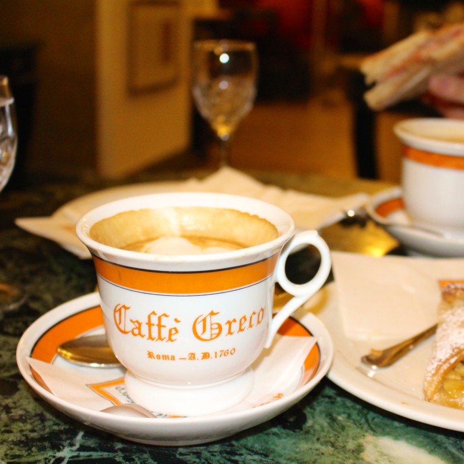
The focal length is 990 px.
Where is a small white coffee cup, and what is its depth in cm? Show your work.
Pixel: (193, 293)
Edge pixels: (159, 412), (224, 195)
Apparent span = √((224 − 159)² + (412 − 195)²) = 227 px
Physical span ≈ 10.8 cm
Depth = focal length × physical span / apparent span = 990 × 10.8 / 227 = 47.1 cm
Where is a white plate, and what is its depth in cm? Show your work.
Pixel: (174, 426)
Edge pixels: (16, 359), (303, 396)
Apparent span = √((303 − 16)² + (396 − 359)²) = 289 px
Physical span ≈ 13.7 cm
Depth = focal length × physical span / apparent span = 990 × 13.7 / 289 = 46.9 cm
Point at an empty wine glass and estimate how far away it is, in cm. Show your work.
Pixel: (224, 87)
Edge pixels: (224, 39), (224, 165)
Apparent span = 165 − 39 = 126 px
Physical span ≈ 10.6 cm
Depth = focal length × physical span / apparent span = 990 × 10.6 / 126 = 83.3 cm
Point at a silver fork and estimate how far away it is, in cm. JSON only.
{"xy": [421, 337], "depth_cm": 55.7}
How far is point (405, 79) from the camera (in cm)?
79.0
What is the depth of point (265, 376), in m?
0.507
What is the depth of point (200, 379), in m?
0.475
